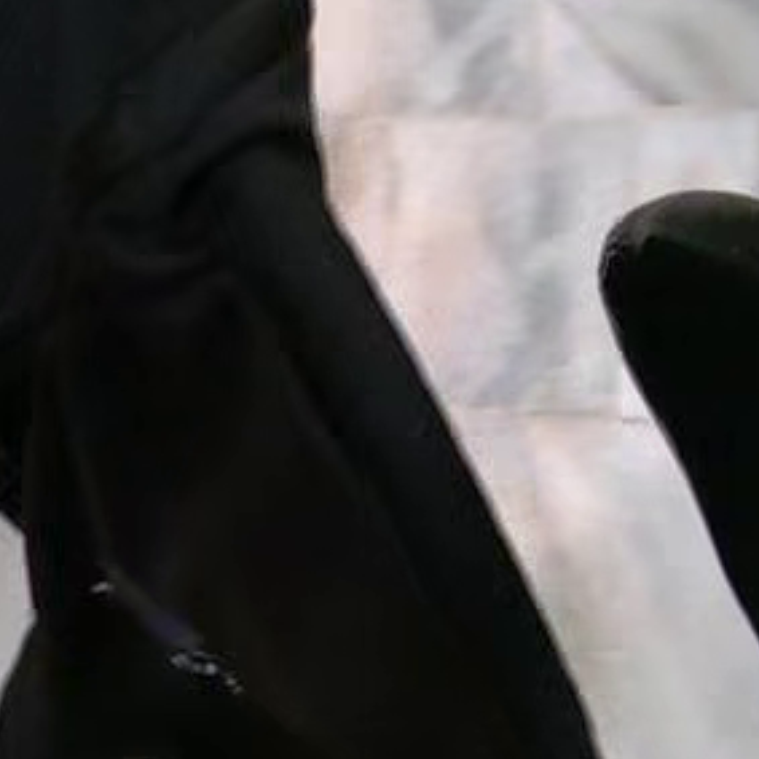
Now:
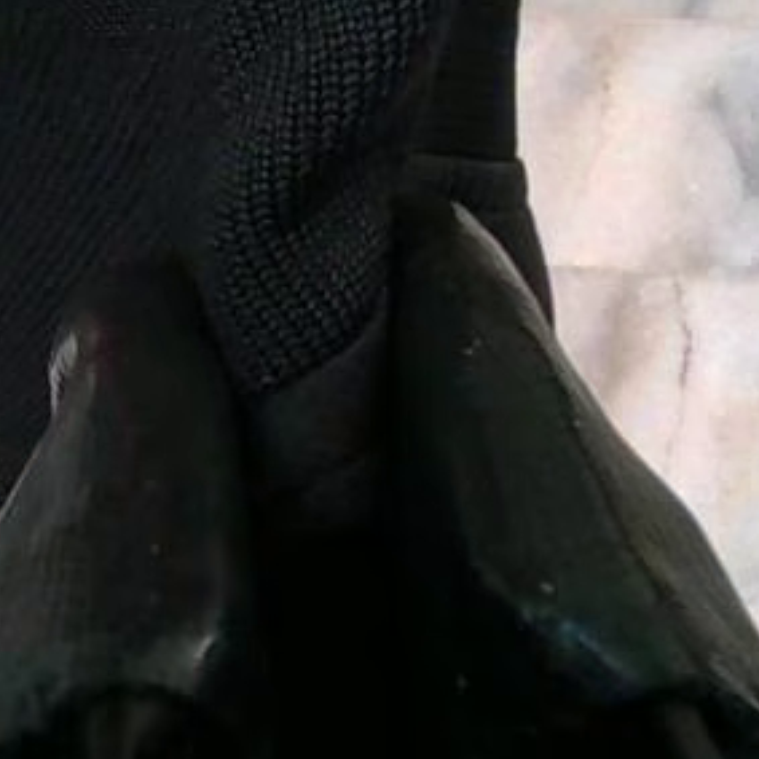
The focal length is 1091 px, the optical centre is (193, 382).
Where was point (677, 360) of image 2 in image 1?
[385, 194]
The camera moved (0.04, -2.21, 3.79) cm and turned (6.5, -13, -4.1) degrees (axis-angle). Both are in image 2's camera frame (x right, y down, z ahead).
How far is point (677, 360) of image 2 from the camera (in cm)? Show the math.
Match in image 1: (385, 194)
Lens distortion: small
Without the rotation = (385, 194) rotated by (-6.5, 13, 4.1) degrees = (661, 335)
Parallax in y = 335 - 360 = -25 px
Pixels from centre = 335 - 382 = -47 px
Depth = (focal length * move down - pixels from centre * move ahead) / parallax = (1091 * (-2.21) - (-47) * 3.79) / (-25) = (-2411.11 - (-178.13)) / (-25) = -2232.98 / (-25) = 89.3 cm
